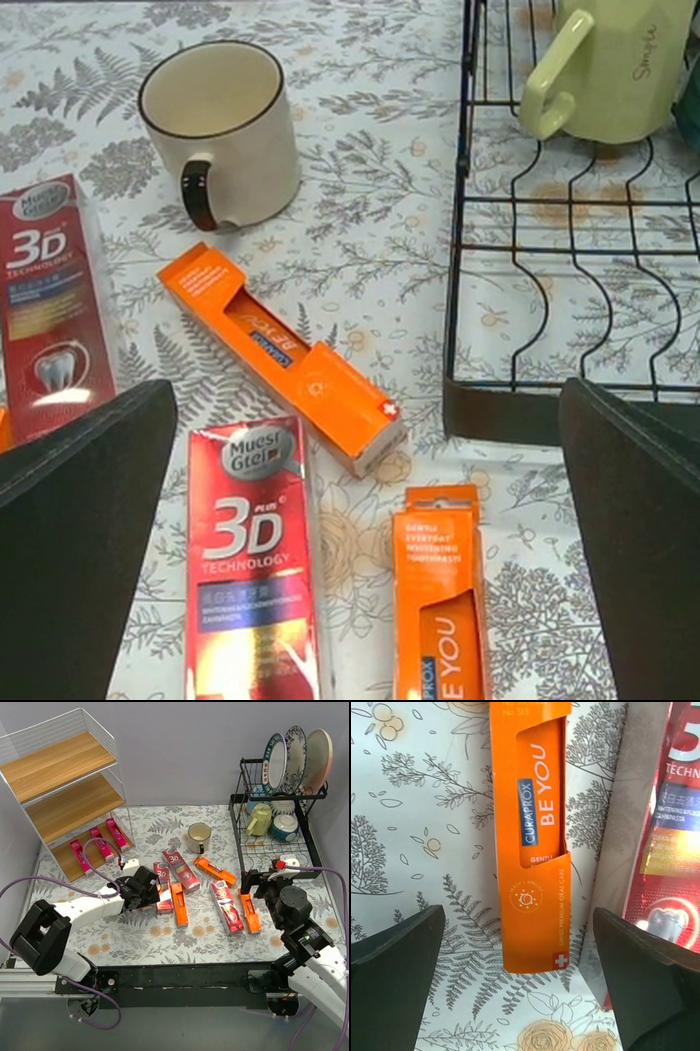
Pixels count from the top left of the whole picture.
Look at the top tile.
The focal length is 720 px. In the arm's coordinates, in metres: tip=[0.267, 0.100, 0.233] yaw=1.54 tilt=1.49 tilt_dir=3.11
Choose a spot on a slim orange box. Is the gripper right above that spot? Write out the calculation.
Slim orange box: at (440, 635)
Going straight down, the gripper lands at: (407, 610)
Error right in the image ≈ 0.013 m
Error up in the image ≈ -0.010 m
Image right, in the arm's axes = (cos(yaw), sin(yaw)) = (cos(1.54), sin(1.54)) = (0.031, 1.000)
Image up, in the arm's axes = (-sin(yaw), cos(yaw)) = (-1.000, 0.031)
Move = error right × image right + error up × image up = 0.013 × (0.031, 1.000) + (-0.010) × (-1.000, 0.031) = (0.010, 0.013) m
Goal = tip + move = (0.267, 0.100) + (0.010, 0.013) = (0.277, 0.113) m
Length of the move = √(0.010² + 0.013²) = 0.016 m
Lined up (within 0.02 m)? 0.016 < 0.02, so yes
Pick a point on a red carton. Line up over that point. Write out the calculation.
Red carton: at (252, 589)
Going straight down, the gripper lands at: (407, 610)
Error right in the image ≈ -0.066 m
Error up in the image ≈ 0.007 m
Image right, in the arm's axes = (cos(yaw), sin(yaw)) = (cos(1.54), sin(1.54)) = (0.031, 1.000)
Image up, in the arm's axes = (-sin(yaw), cos(yaw)) = (-1.000, 0.031)
Move = error right × image right + error up × image up = -0.066 × (0.031, 1.000) + 0.007 × (-1.000, 0.031) = (-0.009, -0.066) m
Goal = tip + move = (0.267, 0.100) + (-0.009, -0.066) = (0.258, 0.034) m
Length of the move = √((-0.009)² + (-0.066)²) = 0.067 m
Lined up already (within 0.02 m)? 0.067 ≥ 0.02, so no
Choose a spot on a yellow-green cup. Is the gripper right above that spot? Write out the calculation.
Yellow-green cup: at (616, 24)
Going straight down, the gripper lands at: (407, 610)
Error right in the image ≈ 0.129 m
Error up in the image ≈ 0.286 m
Image right, in the arm's axes = (cos(yaw), sin(yaw)) = (cos(1.54), sin(1.54)) = (0.031, 1.000)
Image up, in the arm's axes = (-sin(yaw), cos(yaw)) = (-1.000, 0.031)
Move = error right × image right + error up × image up = 0.129 × (0.031, 1.000) + 0.286 × (-1.000, 0.031) = (-0.282, 0.138) m
Goal = tip + move = (0.267, 0.100) + (-0.282, 0.138) = (-0.015, 0.238) m
Length of the move = √((-0.282)² + 0.138²) = 0.314 m
Lined up (within 0.02 m)? 0.314 ≥ 0.02, so no
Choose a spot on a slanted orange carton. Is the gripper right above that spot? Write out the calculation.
Slanted orange carton: at (279, 352)
Going straight down, the gripper lands at: (407, 610)
Error right in the image ≈ -0.064 m
Error up in the image ≈ 0.131 m
Image right, in the arm's axes = (cos(yaw), sin(yaw)) = (cos(1.54), sin(1.54)) = (0.031, 1.000)
Image up, in the arm's axes = (-sin(yaw), cos(yaw)) = (-1.000, 0.031)
Move = error right × image right + error up × image up = -0.064 × (0.031, 1.000) + 0.131 × (-1.000, 0.031) = (-0.133, -0.060) m
Goal = tip + move = (0.267, 0.100) + (-0.133, -0.060) = (0.134, 0.040) m
Length of the move = √((-0.133)² + (-0.060)²) = 0.146 m
Lined up (within 0.02 m)? 0.146 ≥ 0.02, so no
